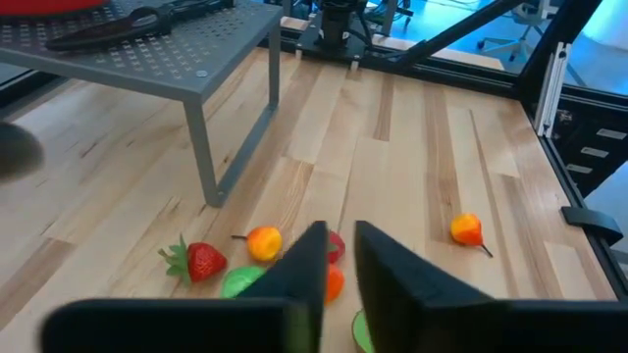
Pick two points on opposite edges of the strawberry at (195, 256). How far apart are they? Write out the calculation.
Physical size ~ 4.0 cm
Opposite edges: (167, 273), (212, 246)
Size in the image = sqrt((212 - 167)**2 + (273 - 246)**2) = 52 px
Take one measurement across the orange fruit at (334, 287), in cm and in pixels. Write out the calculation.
Physical size ~ 2.6 cm
Opposite edges: (333, 299), (336, 267)
Size in the image = sqrt((336 - 333)**2 + (299 - 267)**2) = 32 px
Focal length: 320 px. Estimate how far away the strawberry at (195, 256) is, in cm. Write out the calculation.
Distance = focal length * physical size / size in the image = 320 * 4.0 / 52 = 24.6 cm
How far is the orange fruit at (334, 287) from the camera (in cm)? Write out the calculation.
Distance = focal length * physical size / size in the image = 320 * 2.6 / 32 = 26.0 cm
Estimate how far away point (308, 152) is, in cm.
40.3
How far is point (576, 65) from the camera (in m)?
2.840
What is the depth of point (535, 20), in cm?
244.5
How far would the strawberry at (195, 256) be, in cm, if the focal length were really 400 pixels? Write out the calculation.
Distance = focal length * physical size / size in the image = 400 * 4.0 / 52 = 30.8 cm
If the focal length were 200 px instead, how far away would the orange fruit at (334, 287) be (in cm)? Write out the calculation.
Distance = focal length * physical size / size in the image = 200 * 2.6 / 32 = 16.2 cm
